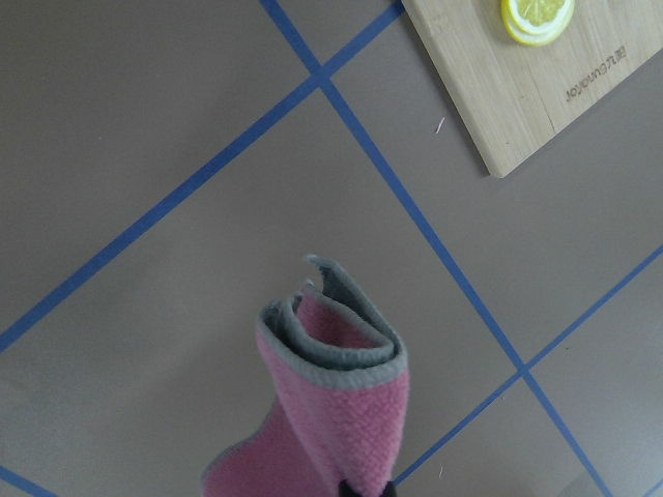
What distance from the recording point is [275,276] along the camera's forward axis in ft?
1.317

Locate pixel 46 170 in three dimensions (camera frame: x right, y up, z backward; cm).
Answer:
(-19.1, 5.4, -32.1)

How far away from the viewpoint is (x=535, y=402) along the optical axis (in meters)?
0.566

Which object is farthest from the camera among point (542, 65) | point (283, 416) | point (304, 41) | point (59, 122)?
point (542, 65)

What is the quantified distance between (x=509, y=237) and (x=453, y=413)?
0.668 ft

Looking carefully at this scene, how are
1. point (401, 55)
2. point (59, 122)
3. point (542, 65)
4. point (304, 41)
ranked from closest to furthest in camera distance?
1. point (59, 122)
2. point (304, 41)
3. point (401, 55)
4. point (542, 65)

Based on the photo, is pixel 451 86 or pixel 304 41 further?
pixel 451 86

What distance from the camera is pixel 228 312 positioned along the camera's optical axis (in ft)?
1.307

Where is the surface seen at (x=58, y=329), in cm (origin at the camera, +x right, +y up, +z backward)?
(-20.4, -5.9, -35.9)

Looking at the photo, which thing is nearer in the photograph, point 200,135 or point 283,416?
point 283,416

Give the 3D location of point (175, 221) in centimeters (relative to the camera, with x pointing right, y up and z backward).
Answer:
(-11.7, 2.3, -35.9)

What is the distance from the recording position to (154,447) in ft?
1.377

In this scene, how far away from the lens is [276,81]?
1.142 ft

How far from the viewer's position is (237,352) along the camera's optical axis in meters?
0.414

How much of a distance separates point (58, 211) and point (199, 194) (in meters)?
0.095

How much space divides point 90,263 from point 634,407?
675mm

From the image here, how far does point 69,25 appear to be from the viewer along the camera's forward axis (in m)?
0.298

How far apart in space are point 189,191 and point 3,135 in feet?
0.391

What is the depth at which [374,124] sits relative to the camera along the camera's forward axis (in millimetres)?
384

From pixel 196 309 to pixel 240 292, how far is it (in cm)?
3.7

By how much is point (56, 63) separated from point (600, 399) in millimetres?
669

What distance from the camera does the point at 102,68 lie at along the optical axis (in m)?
0.311

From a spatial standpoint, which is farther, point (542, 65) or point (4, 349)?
point (542, 65)
